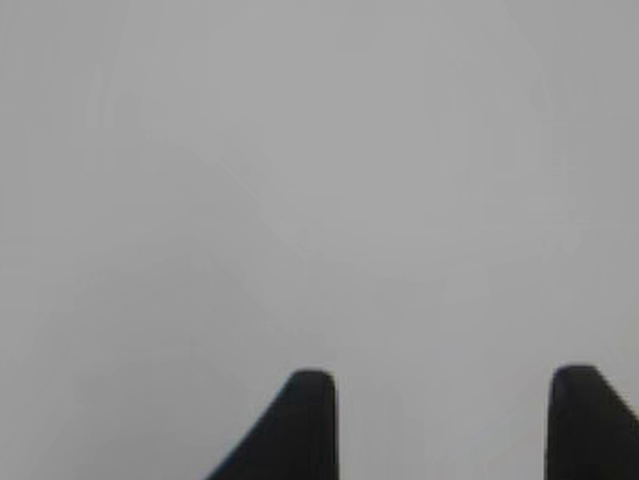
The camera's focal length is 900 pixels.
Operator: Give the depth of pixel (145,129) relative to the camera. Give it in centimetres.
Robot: roughly 49 cm
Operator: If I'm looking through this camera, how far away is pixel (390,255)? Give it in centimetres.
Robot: roughly 43 cm
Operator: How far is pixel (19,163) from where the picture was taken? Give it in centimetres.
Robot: roughly 47 cm
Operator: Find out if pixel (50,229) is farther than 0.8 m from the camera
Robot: nope
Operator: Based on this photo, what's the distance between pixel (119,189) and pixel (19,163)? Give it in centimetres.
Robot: roughly 5 cm
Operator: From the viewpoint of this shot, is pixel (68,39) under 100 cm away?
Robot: yep
